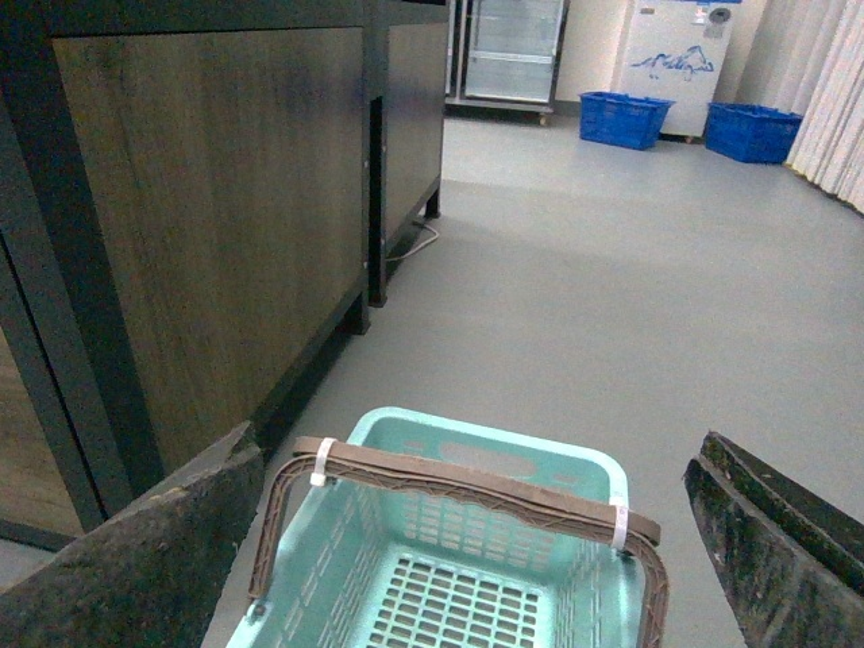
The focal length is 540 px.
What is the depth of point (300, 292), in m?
0.78
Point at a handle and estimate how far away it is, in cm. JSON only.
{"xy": [473, 483], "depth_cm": 37.1}
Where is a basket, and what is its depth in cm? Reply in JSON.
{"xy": [486, 444], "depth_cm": 57.7}
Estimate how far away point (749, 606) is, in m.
0.08
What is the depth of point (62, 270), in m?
0.37
